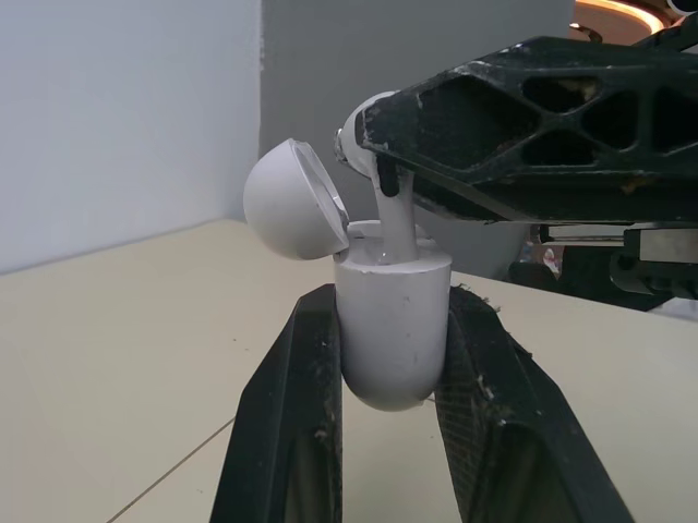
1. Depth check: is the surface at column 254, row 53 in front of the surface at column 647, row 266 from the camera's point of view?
no
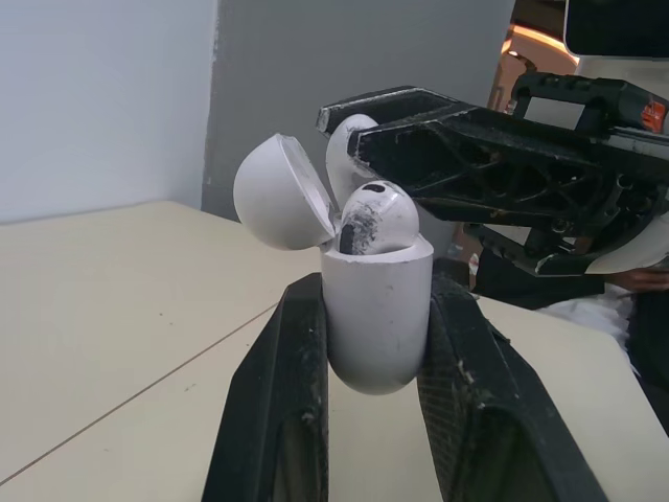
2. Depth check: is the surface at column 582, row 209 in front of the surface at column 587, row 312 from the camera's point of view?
yes
